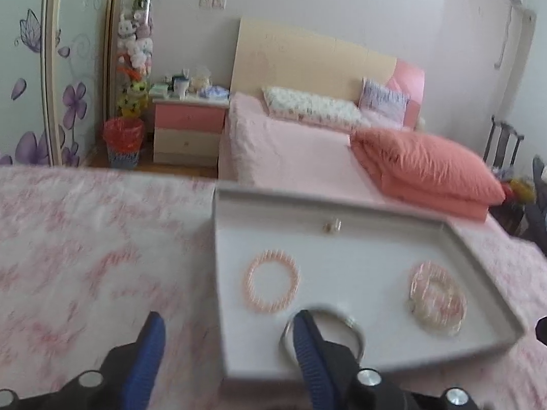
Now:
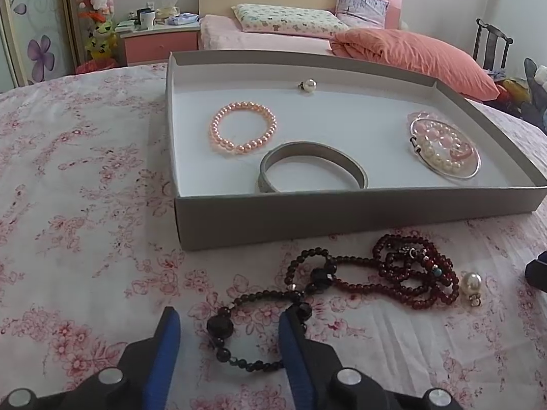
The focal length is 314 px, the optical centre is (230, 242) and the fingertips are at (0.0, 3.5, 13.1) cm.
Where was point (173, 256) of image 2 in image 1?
[212, 400]
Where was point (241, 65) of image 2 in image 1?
[277, 207]
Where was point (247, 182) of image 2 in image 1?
[271, 342]
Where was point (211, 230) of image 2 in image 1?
[244, 392]
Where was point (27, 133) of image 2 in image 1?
[75, 237]
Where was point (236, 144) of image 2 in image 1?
[266, 302]
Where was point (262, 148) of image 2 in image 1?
[286, 308]
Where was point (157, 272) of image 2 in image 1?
out of view
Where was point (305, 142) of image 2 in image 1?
[321, 308]
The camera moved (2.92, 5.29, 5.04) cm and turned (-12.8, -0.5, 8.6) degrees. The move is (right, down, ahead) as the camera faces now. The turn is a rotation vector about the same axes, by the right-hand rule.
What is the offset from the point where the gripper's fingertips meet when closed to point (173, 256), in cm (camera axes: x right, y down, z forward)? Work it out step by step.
In image 1: (212, 400)
Lens distortion: too large to triangulate
Depth by eye ≈ 14.9 cm
Right of the camera = (x - centre x) · depth / focal length = (173 - 230) · 14.9 / 314 = -2.7 cm
Down from the camera = (y - centre y) · depth / focal length = (256 - 242) · 14.9 / 314 = 0.7 cm
From the fingertips = (right, down, depth) - fingertips = (-2.7, 0.7, 14.9) - (0.0, 3.5, 13.1) = (-2.7, -2.8, 1.8) cm
Between the fingers? no
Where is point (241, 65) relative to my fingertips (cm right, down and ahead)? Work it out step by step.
In image 1: (277, 207)
Lens distortion: too large to triangulate
Depth by eye ≈ 26.8 cm
Right of the camera ≈ 1.1 cm
Down from the camera ≈ -17.2 cm
From the fingertips = (right, down, depth) - fingertips = (1.1, -17.2, 26.8) - (0.0, 3.5, 13.1) = (1.1, -20.7, 13.7) cm
Between the fingers? no
